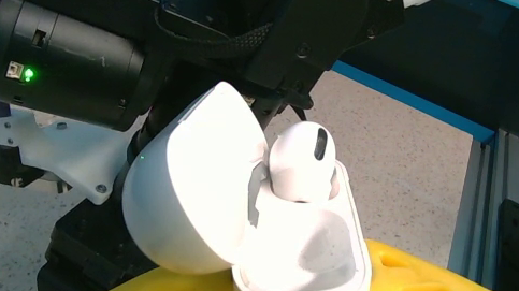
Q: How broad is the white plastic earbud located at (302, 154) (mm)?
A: 13
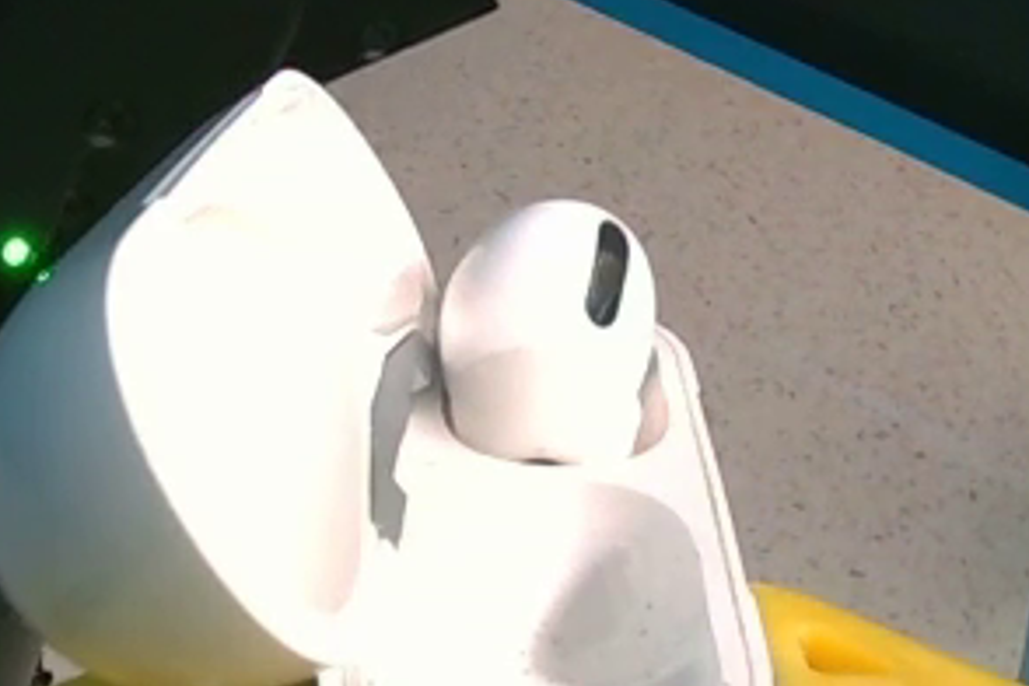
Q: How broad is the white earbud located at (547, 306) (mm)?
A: 13
